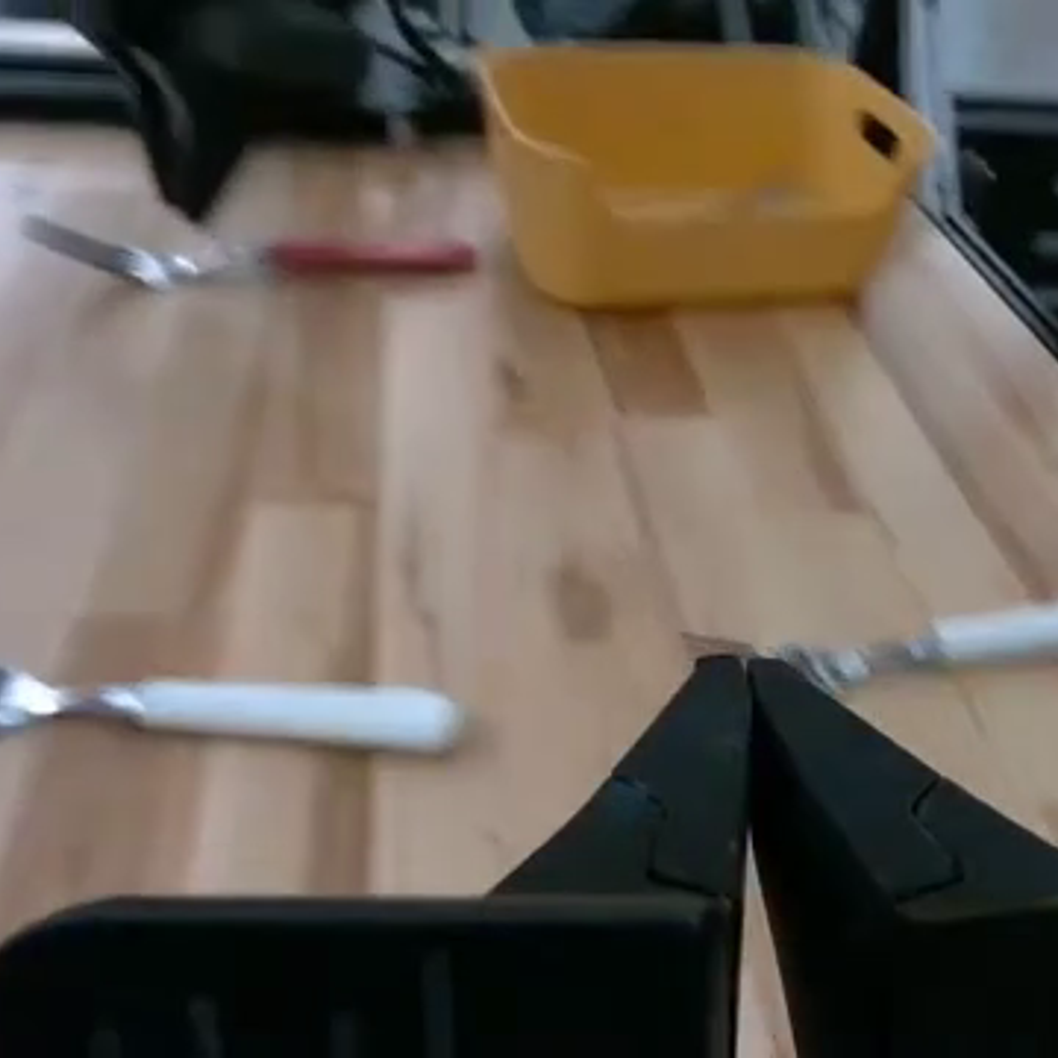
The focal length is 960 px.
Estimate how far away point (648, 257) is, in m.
0.432
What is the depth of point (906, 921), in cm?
5.7
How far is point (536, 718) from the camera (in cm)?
27.4
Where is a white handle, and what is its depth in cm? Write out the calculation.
Position in the image: (374, 718)
Edges: (141, 706), (458, 722)
Size in pixels = sqrt((458 - 141)^2 + (722 - 706)^2) = 317 px
Real size ≈ 8.5 cm
Distance = focal length * real size / size in pixels = 960 * 8.5 / 317 = 25.7 cm
